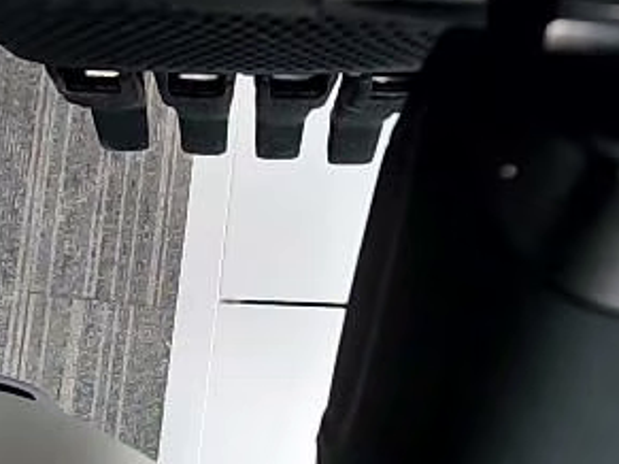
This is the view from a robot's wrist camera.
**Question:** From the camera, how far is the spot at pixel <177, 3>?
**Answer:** Approximately 63 millimetres.

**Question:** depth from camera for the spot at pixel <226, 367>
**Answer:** Approximately 549 millimetres.

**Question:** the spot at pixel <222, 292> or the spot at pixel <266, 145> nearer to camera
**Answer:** The spot at pixel <266, 145>.

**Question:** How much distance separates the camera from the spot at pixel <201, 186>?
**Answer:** Approximately 645 millimetres.

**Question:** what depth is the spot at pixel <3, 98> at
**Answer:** Approximately 561 millimetres.

